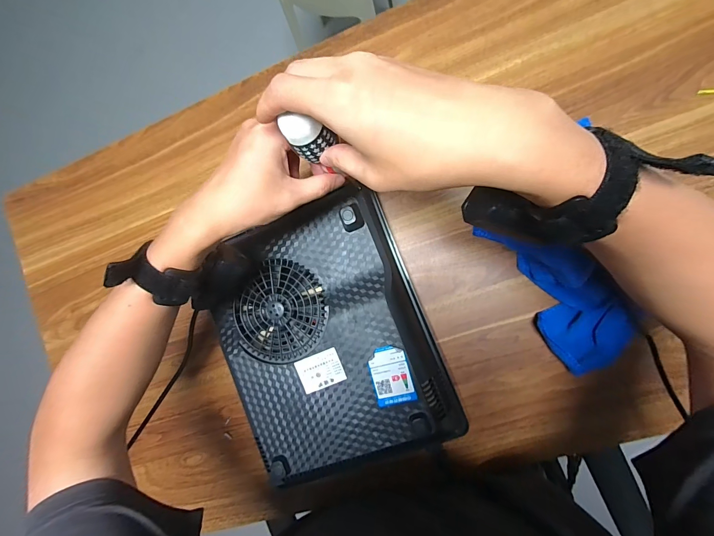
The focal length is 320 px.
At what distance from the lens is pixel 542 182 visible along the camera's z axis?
0.16 meters

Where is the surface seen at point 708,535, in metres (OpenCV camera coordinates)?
(0.203, 0.155, 0.184)

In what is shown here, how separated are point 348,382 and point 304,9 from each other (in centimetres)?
90.0

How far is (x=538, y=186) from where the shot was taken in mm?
165

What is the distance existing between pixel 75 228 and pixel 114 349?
0.37m

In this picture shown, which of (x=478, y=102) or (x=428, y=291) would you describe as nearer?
(x=478, y=102)

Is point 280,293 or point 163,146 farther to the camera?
point 163,146

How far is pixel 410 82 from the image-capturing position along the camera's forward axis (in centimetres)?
16.7

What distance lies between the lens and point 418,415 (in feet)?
1.17

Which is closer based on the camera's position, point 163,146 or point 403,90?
point 403,90

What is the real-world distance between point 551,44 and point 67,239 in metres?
0.74

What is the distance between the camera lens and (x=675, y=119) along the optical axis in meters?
0.36

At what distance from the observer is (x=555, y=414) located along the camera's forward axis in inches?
15.26

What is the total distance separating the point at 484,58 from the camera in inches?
15.45

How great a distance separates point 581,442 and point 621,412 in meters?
0.06

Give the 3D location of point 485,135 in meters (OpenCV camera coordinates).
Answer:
(0.065, -0.067, 0.161)

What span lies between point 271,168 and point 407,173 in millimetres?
127

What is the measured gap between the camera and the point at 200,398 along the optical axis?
0.47m

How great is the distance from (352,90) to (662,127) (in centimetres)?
41.1

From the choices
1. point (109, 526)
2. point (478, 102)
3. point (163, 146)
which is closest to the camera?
point (478, 102)

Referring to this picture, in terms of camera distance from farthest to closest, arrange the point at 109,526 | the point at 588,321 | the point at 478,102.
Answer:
the point at 588,321 > the point at 109,526 > the point at 478,102

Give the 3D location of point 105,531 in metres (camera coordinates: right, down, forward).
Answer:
(-0.194, 0.203, 0.245)

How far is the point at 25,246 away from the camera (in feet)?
1.71
